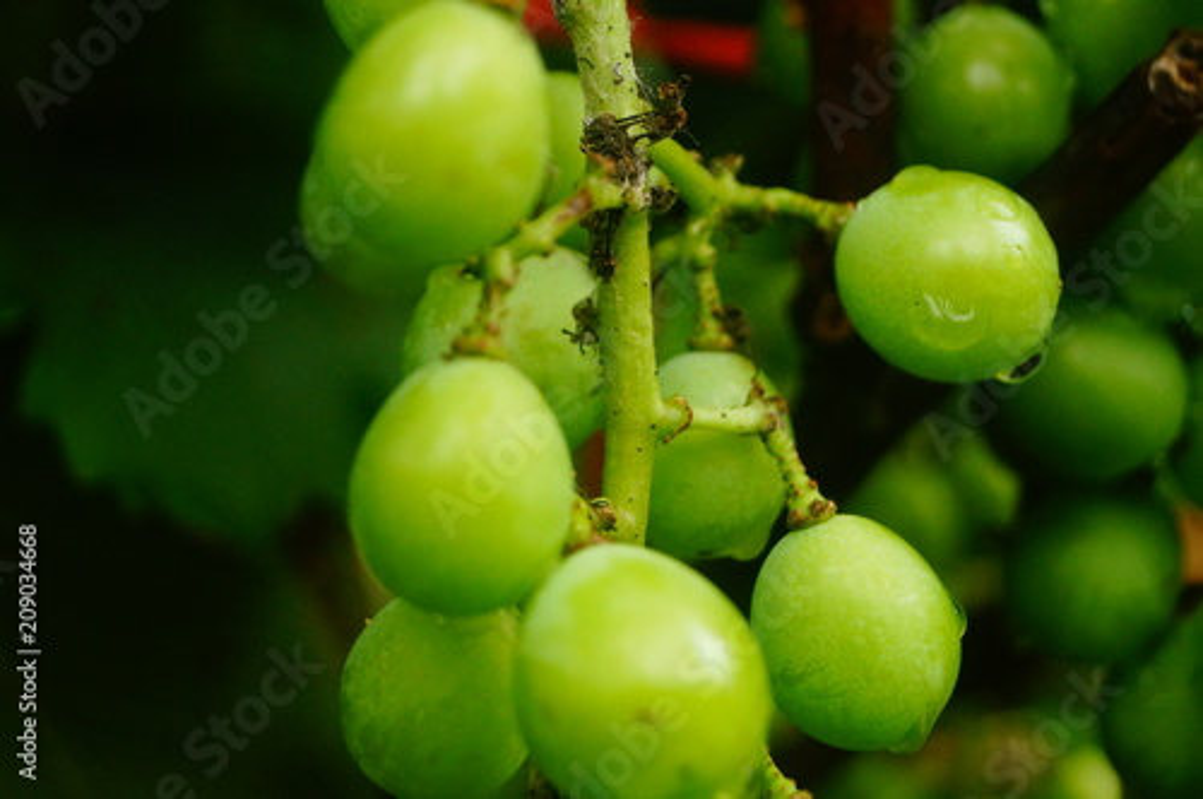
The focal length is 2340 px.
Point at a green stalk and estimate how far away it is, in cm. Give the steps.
Position in the image: (629, 379)
Opposite edges: (631, 212), (631, 542)
Span in the image = 542 - 212 = 330 px
Real span ≈ 2.5 cm
Depth = focal length * real span / span in the image = 2340 * 2.5 / 330 = 17.7 cm
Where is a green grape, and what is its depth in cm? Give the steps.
Position in the image: (463, 487)
Opposite edges: (446, 612), (477, 359)
Span in the image = sqrt((477 - 446)^2 + (612 - 359)^2) = 255 px
Real span ≈ 1.8 cm
Depth = focal length * real span / span in the image = 2340 * 1.8 / 255 = 16.5 cm
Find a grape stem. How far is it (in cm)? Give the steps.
Position in the image: (520, 249)
Opposite edges: (453, 350), (595, 176)
Span in the image = sqrt((595 - 453)^2 + (350 - 176)^2) = 225 px
Real span ≈ 1.6 cm
Depth = focal length * real span / span in the image = 2340 * 1.6 / 225 = 16.6 cm
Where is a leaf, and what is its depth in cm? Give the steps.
Position in the image: (205, 371)
Opposite edges: (37, 318), (369, 419)
Span in the image = sqrt((369 - 37)^2 + (419 - 318)^2) = 347 px
Real span ≈ 4.1 cm
Depth = focal length * real span / span in the image = 2340 * 4.1 / 347 = 27.6 cm
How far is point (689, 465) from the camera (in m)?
0.193
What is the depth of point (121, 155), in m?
0.285
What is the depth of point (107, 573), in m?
0.281
